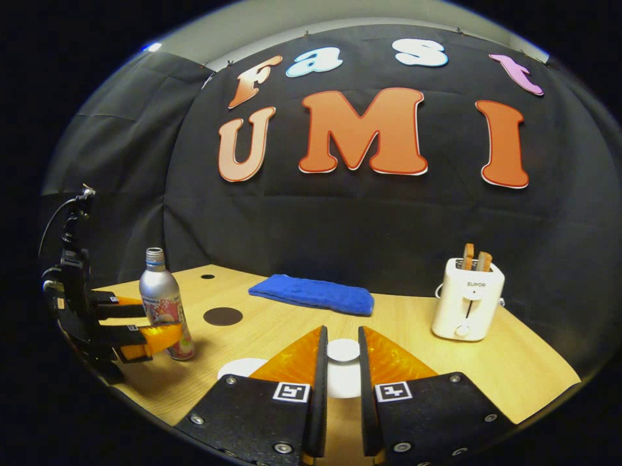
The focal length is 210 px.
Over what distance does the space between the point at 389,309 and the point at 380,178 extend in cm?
39.9

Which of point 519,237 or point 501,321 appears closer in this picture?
point 501,321

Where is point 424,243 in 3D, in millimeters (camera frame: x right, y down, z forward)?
(308, 32, 507)

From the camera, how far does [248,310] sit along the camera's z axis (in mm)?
496

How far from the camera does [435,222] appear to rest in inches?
18.99

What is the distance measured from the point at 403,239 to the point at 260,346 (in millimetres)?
463

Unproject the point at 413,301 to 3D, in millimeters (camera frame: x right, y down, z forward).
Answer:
(289, 226, 511)

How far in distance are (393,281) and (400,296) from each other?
59 millimetres

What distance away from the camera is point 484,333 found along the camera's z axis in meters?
0.25

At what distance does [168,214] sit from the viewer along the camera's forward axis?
3.134 ft

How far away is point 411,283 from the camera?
0.54m

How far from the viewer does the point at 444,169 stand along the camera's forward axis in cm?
44.0

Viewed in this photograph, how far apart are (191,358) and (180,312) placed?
4.96 inches

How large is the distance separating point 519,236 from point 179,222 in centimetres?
139.8

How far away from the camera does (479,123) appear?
13.96 inches

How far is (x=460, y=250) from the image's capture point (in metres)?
0.47

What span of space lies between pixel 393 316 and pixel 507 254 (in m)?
0.41

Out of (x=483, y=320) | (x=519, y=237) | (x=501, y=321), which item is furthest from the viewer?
(x=519, y=237)

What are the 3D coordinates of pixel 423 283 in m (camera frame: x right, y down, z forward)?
(0.327, 0.169, 0.529)

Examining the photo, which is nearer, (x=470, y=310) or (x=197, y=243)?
(x=470, y=310)

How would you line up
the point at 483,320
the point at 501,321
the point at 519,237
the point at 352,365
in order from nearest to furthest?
the point at 352,365
the point at 483,320
the point at 501,321
the point at 519,237

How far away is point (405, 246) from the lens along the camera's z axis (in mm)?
530

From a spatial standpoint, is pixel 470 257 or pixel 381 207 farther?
pixel 381 207
